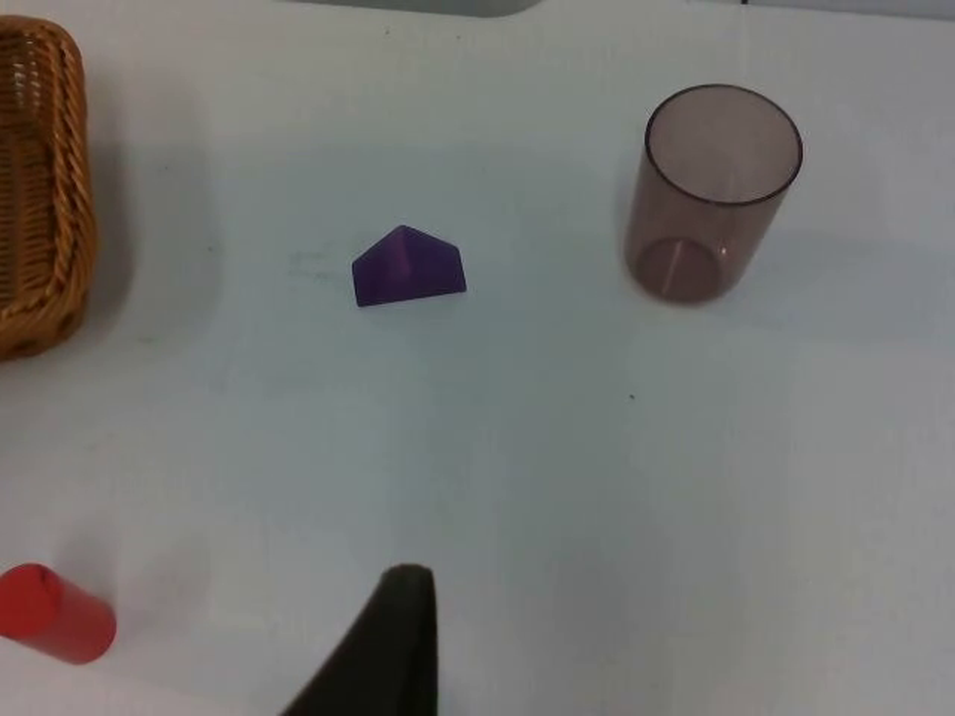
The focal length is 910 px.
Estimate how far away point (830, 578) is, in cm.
41.4
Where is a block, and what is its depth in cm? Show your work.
Pixel: (409, 269)
Opposite edges: (352, 271), (460, 254)
Apparent size = √((460 - 352)² + (271 - 254)²) = 109 px
Real size ≈ 5.9 cm
Depth = focal length · real size / apparent size = 910 · 5.9 / 109 = 49.3 cm
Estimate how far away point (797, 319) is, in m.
0.477
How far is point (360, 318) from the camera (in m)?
0.479
